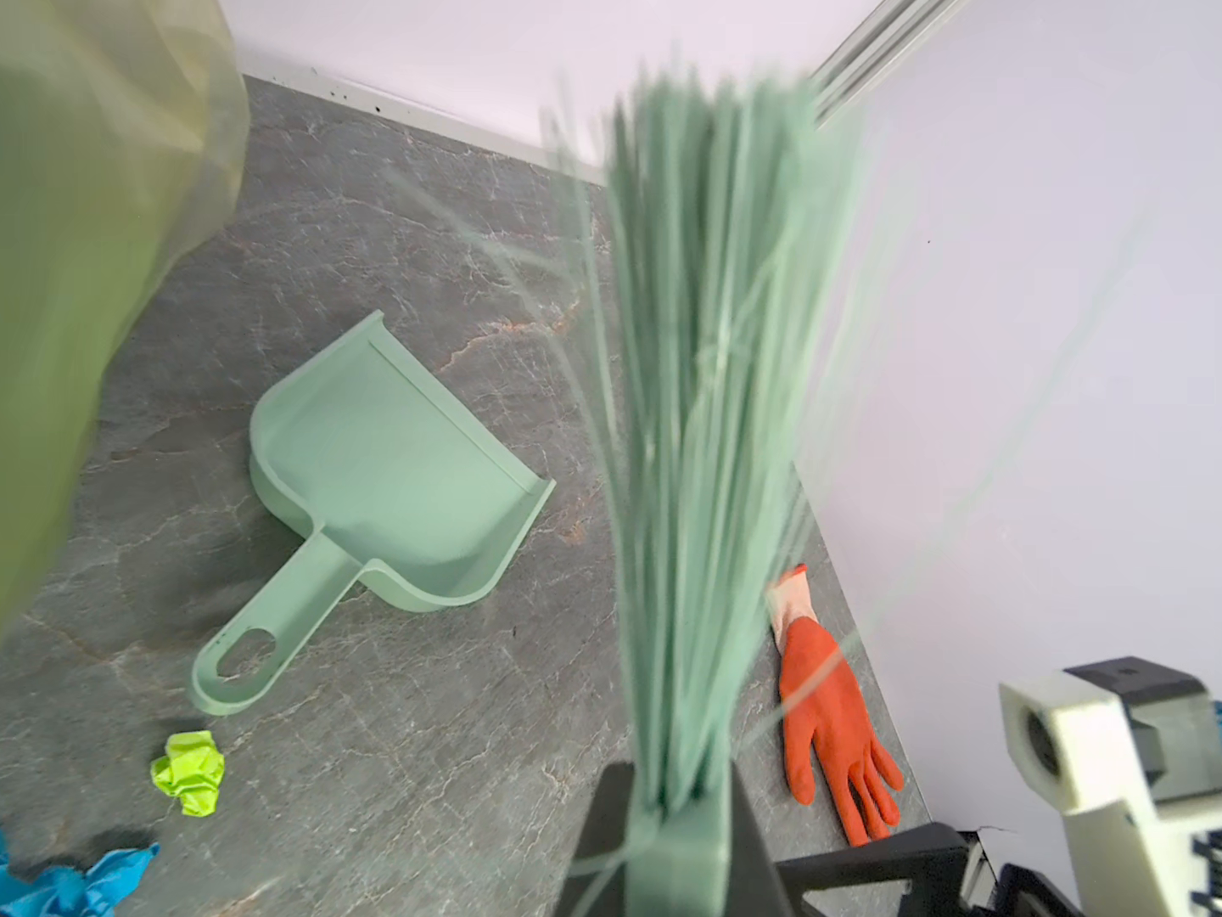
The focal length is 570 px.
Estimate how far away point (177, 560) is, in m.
0.25
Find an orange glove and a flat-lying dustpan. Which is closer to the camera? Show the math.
Orange glove: at (827, 721), depth: about 47.1 cm
Flat-lying dustpan: at (409, 502), depth: about 32.3 cm
Comparison: 32.3 < 47.1
Closer to the camera: flat-lying dustpan
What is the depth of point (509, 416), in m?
0.39
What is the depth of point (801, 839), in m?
0.43
